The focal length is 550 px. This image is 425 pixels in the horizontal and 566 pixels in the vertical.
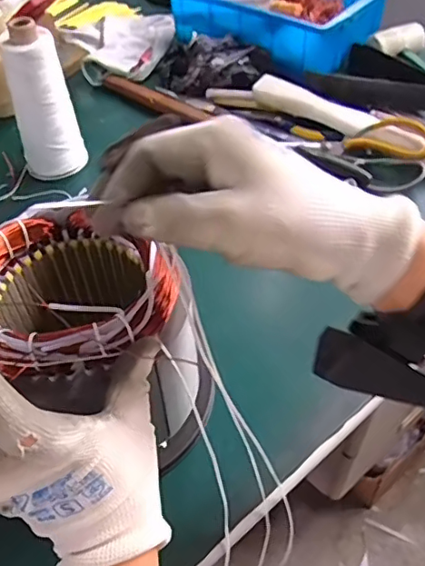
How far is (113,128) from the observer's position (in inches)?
30.11

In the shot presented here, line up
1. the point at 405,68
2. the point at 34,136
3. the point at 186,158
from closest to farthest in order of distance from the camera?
1. the point at 186,158
2. the point at 34,136
3. the point at 405,68

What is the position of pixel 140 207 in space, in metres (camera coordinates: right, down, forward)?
(-0.035, -0.036, 0.270)

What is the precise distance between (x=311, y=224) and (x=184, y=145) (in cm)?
6.8

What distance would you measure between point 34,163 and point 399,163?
1.457 feet

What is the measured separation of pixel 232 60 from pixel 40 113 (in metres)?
0.303

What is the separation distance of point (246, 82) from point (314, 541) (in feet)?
2.910

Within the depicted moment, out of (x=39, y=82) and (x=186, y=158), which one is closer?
(x=186, y=158)

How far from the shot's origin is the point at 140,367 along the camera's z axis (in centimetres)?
30.9

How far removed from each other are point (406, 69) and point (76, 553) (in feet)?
2.518

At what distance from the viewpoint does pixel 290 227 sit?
0.248 metres

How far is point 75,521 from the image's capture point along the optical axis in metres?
0.264

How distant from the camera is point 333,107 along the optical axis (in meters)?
0.732

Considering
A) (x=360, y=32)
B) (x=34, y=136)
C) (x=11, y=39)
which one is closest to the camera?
(x=11, y=39)

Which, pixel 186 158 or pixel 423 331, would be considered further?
pixel 423 331

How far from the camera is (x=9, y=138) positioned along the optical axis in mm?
793

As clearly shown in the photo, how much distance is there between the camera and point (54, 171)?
70.2cm

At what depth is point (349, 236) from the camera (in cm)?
25.7

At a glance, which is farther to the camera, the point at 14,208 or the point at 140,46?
the point at 140,46

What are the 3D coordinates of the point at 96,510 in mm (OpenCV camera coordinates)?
(-57, 112, 261)

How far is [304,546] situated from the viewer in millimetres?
1098

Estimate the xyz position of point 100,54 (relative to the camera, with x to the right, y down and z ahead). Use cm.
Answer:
(-17.5, -35.2, 87.8)

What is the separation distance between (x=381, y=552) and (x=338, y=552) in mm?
89
